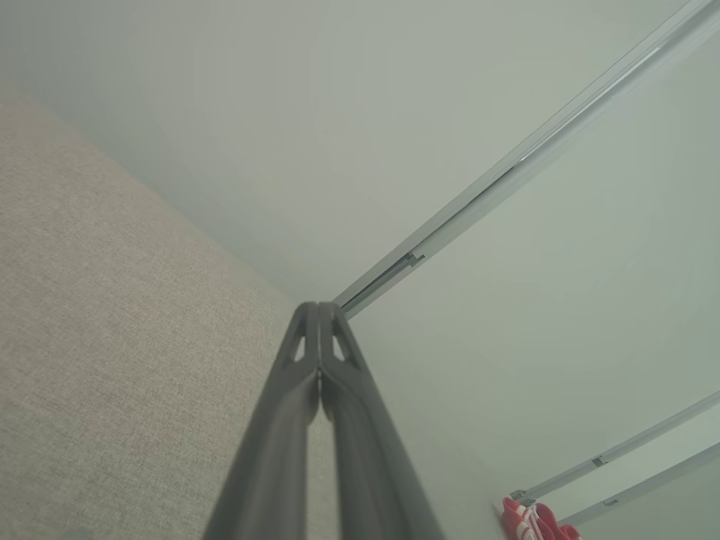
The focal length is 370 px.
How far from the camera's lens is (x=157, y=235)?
0.321 meters

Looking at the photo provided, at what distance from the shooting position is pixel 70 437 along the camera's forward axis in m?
0.153

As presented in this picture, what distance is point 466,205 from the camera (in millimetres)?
751

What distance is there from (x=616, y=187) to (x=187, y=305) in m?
0.844

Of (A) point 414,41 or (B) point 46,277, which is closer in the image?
(B) point 46,277

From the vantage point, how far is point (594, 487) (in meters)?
1.178

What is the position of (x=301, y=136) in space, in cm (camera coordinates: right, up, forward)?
(-10.1, 22.4, 62.4)

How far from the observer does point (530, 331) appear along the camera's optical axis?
0.930 meters

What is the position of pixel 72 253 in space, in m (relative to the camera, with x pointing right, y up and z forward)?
(-0.192, 0.011, 0.226)

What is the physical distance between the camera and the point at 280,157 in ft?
2.072

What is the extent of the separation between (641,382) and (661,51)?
0.843 m

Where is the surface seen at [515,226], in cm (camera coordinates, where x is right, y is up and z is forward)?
(31.5, 8.6, 79.3)

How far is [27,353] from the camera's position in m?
0.162

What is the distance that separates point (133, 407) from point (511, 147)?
0.724 metres

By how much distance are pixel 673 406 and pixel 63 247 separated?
5.015ft

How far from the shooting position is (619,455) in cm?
116.8

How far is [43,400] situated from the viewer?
15.4cm

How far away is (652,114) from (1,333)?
3.180 ft

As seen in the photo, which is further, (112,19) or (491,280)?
(491,280)

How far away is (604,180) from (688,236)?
283 mm

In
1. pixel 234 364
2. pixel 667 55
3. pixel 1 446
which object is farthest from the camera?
pixel 667 55

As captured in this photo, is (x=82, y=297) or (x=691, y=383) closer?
(x=82, y=297)

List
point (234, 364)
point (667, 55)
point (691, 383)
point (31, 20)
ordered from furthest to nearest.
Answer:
point (691, 383)
point (667, 55)
point (31, 20)
point (234, 364)
